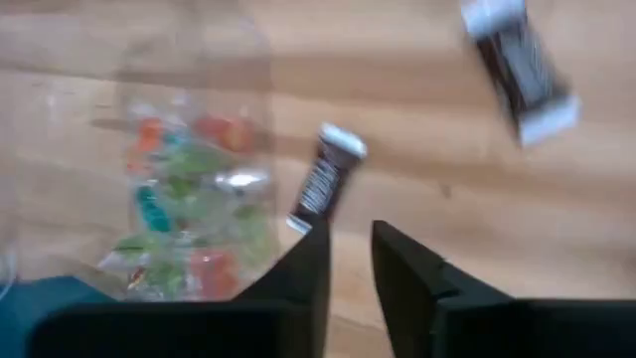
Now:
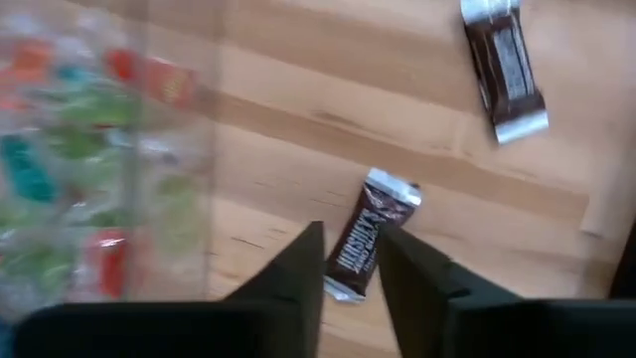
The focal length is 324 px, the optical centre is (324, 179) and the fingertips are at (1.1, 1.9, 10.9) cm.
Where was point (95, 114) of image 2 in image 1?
[188, 166]
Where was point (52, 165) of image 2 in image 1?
[167, 205]
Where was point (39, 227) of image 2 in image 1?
[163, 250]
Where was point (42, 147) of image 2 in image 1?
[160, 193]
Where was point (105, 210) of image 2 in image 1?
[202, 235]
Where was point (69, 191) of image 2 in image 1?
[178, 223]
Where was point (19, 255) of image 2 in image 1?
[154, 270]
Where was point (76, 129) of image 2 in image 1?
[179, 178]
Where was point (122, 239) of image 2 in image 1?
[214, 256]
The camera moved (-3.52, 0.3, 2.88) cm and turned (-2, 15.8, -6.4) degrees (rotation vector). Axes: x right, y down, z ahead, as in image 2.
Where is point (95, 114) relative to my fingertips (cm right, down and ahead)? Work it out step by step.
In image 1: (188, 166)
Lens distortion: small, but the shift is too small to rely on once the turn is undone
Depth by eye ≈ 18.0 cm
Right of the camera ≈ -12.9 cm
Down from the camera ≈ -3.6 cm
Offset = (right, down, depth) − fingertips = (-12.9, -3.6, 18.0) − (1.1, 1.9, 10.9) = (-14.0, -5.5, 7.1) cm
Between the fingers? no
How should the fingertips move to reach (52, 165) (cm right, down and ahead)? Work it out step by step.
In image 1: (167, 205)
Lens distortion: small, but the shift is too small to rely on once the turn is undone
Depth by eye ≈ 18.6 cm
Right of the camera ≈ -15.9 cm
Down from the camera ≈ -0.8 cm
Offset = (right, down, depth) − fingertips = (-15.9, -0.8, 18.6) − (1.1, 1.9, 10.9) = (-17.0, -2.7, 7.7) cm
Between the fingers? no
